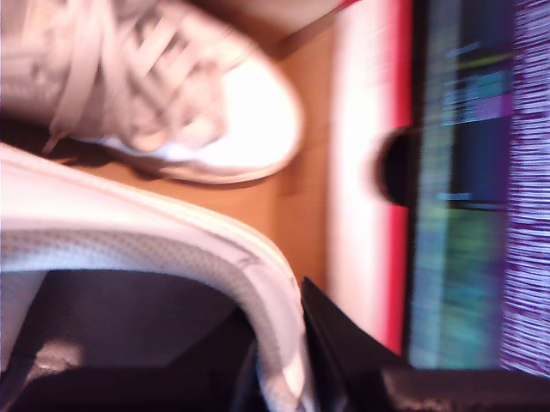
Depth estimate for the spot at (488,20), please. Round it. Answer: 21 centimetres
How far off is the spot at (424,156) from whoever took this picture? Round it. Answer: 22 centimetres
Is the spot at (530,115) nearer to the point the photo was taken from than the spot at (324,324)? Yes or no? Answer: no
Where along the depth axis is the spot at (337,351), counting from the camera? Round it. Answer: 8 centimetres
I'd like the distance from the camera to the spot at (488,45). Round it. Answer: 20 centimetres
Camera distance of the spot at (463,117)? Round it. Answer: 21 centimetres
